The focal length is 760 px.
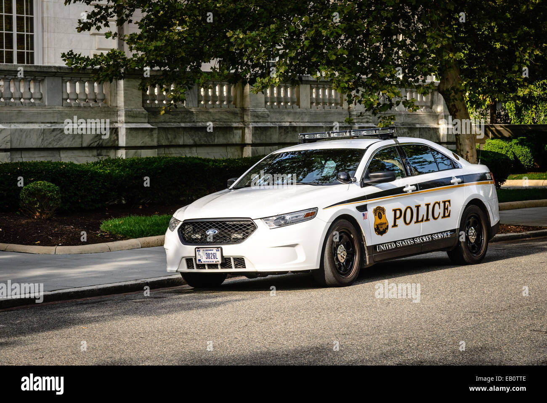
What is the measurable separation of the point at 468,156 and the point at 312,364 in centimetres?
1224

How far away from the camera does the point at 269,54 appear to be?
1410 centimetres

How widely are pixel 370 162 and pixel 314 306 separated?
2648mm

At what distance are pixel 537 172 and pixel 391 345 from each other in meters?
26.8

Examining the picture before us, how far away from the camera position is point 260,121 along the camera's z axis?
2089cm

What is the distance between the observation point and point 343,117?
76.3 feet

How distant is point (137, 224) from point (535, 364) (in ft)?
30.9

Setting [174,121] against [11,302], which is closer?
[11,302]

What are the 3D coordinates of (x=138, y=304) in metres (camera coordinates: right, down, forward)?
(-1.55, 1.18, 8.77)

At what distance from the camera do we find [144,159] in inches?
643

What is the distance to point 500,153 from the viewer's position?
24.5m

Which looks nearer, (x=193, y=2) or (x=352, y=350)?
(x=352, y=350)

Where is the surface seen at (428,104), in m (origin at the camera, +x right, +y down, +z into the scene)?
(5.30, -3.31, 26.11)

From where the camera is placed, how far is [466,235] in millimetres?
11055

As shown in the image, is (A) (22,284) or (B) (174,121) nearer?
(A) (22,284)

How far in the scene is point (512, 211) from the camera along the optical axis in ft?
61.7

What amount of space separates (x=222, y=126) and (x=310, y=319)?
13.1 m

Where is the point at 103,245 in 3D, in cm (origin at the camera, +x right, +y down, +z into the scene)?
(-281, 73, 1266)

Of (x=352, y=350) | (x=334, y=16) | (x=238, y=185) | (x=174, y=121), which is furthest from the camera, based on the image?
(x=174, y=121)

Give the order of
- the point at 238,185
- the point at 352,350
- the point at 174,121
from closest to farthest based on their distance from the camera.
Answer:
1. the point at 352,350
2. the point at 238,185
3. the point at 174,121

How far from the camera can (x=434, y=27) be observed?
1463 cm

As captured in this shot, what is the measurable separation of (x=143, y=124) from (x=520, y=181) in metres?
15.2

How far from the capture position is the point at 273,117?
2133 centimetres
